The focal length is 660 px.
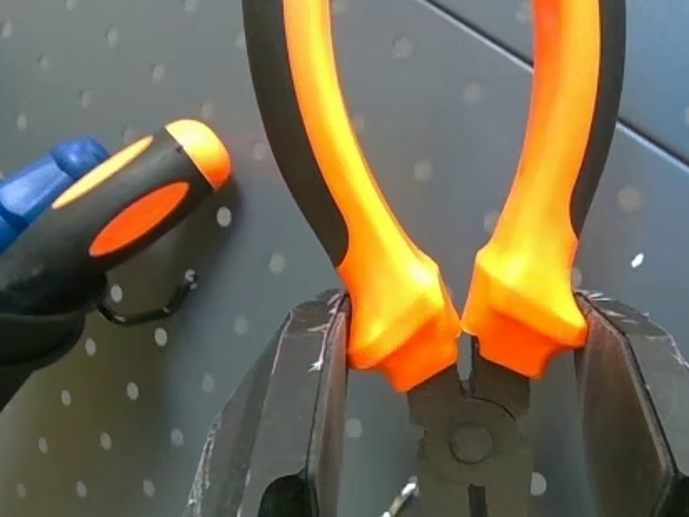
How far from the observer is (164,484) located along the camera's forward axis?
233mm

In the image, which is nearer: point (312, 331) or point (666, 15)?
point (312, 331)

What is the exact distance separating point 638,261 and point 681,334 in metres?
0.020

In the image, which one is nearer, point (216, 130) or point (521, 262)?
point (521, 262)

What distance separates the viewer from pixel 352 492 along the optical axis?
0.192m

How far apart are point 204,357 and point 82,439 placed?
69 mm

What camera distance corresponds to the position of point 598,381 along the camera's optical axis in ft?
0.342

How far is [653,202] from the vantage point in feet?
0.498

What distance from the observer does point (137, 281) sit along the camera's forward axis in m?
0.234

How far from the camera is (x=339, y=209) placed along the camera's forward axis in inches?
4.11

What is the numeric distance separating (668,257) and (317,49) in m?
0.101

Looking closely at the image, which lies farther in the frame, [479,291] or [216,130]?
[216,130]

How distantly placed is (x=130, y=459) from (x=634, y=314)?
19.4cm

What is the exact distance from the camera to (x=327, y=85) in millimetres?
98

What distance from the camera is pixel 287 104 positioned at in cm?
9.7

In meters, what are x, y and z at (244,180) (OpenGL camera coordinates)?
(-0.031, 0.024, -0.210)

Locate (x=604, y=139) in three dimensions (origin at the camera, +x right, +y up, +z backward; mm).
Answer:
(41, 19, -101)
